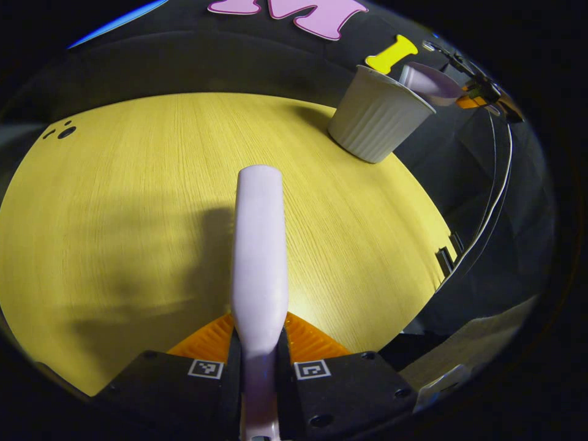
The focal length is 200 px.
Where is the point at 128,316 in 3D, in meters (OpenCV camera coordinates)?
(-0.151, 0.107, 0.114)

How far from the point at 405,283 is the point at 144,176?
436 millimetres

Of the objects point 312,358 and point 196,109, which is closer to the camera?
point 312,358

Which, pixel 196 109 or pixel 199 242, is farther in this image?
pixel 196 109

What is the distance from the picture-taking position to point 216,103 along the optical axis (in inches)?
13.41

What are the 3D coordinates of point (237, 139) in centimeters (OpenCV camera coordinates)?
(-8.9, -15.5, 29.3)

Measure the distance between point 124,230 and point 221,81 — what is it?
1.478ft

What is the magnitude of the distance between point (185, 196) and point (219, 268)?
10.7 centimetres

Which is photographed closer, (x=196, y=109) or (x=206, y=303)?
(x=206, y=303)

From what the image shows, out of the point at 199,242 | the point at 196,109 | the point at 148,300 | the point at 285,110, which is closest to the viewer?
the point at 148,300

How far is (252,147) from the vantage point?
0.295 metres

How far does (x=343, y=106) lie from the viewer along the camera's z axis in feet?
1.212

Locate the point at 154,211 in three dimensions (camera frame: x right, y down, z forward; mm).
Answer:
(-156, -13, 181)

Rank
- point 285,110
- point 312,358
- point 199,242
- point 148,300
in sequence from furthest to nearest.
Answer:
point 285,110
point 199,242
point 148,300
point 312,358

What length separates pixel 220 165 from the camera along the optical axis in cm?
25.1

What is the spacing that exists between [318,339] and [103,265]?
215 millimetres

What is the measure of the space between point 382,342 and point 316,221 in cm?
22.7

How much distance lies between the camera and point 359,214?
31.3 centimetres

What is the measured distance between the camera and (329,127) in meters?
0.430

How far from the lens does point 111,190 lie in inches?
6.52

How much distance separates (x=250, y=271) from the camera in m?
0.105

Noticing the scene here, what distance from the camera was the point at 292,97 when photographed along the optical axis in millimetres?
488

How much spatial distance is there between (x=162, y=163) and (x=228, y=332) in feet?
0.817
